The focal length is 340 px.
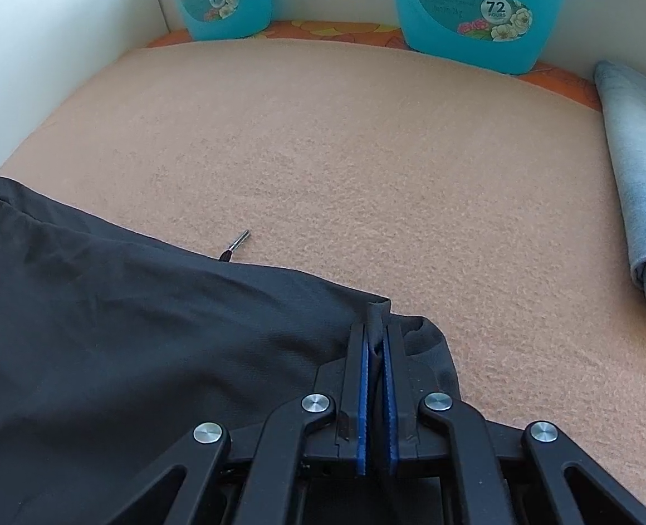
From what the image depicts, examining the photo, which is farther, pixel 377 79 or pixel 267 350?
pixel 377 79

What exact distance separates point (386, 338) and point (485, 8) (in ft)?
0.881

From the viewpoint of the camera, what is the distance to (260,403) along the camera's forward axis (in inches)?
4.56

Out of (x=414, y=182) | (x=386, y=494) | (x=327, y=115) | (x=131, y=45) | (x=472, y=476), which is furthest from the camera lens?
(x=131, y=45)

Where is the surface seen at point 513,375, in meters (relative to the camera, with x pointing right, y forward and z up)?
(0.070, 0.110, -0.044)

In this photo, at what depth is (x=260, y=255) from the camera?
0.158 metres

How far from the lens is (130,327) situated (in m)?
0.130

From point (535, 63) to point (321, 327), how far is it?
12.60 inches

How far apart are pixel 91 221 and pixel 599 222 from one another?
30.5 centimetres

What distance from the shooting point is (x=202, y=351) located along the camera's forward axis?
12.1 cm

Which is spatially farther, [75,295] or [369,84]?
[369,84]

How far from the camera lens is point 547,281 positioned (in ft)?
0.420

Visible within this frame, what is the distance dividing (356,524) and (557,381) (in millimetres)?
91

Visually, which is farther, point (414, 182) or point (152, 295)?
point (414, 182)

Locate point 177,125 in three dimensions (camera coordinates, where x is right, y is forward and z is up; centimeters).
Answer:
(-11.9, 24.3, 10.7)

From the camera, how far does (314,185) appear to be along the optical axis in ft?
0.585

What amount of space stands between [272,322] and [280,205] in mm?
69

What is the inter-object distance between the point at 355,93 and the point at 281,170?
0.092 m

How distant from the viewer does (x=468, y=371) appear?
115 mm

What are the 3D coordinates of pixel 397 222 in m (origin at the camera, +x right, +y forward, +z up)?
(0.035, 0.157, 0.019)

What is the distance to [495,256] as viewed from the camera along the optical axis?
13.9 cm

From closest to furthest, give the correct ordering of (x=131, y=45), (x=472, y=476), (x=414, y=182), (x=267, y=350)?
(x=472, y=476) < (x=267, y=350) < (x=414, y=182) < (x=131, y=45)

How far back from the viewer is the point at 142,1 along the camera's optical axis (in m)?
0.428
